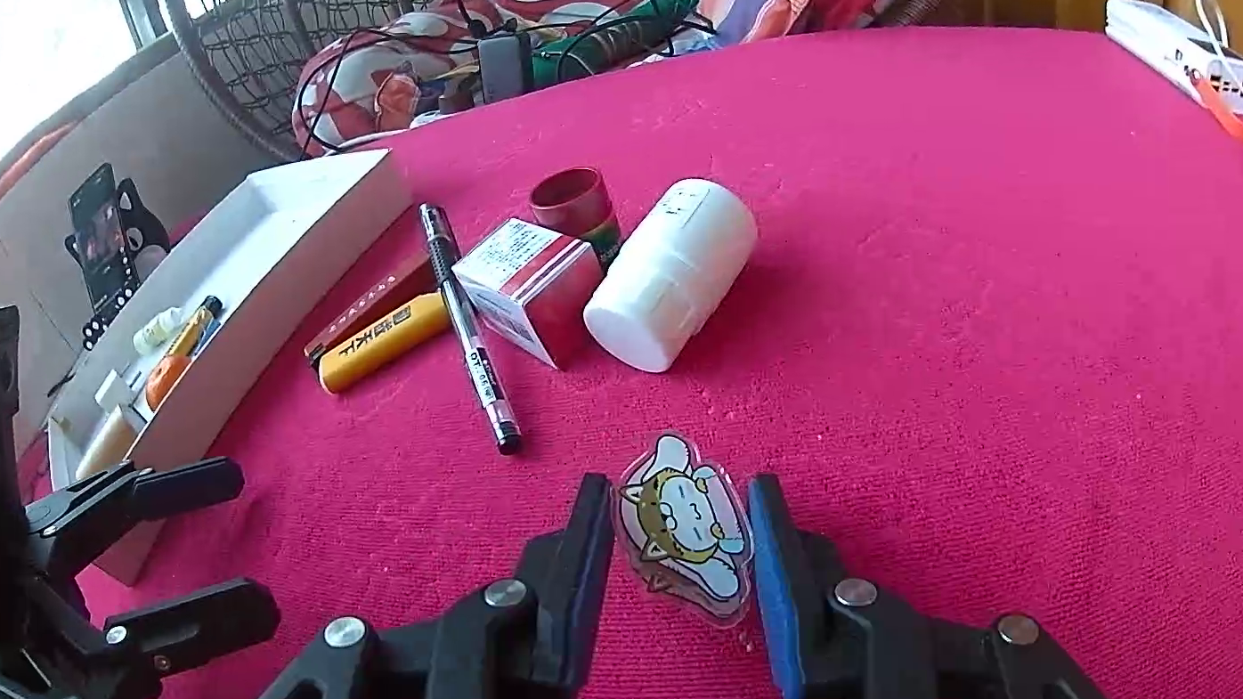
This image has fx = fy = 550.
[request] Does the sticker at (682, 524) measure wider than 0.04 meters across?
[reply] nope
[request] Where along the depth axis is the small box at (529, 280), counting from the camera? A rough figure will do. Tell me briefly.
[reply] I'd estimate 0.17 meters.
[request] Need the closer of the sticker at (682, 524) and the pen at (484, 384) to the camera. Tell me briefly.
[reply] The sticker is closer.
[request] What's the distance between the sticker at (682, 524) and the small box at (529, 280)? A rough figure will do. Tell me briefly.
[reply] It comes to 0.09 meters.
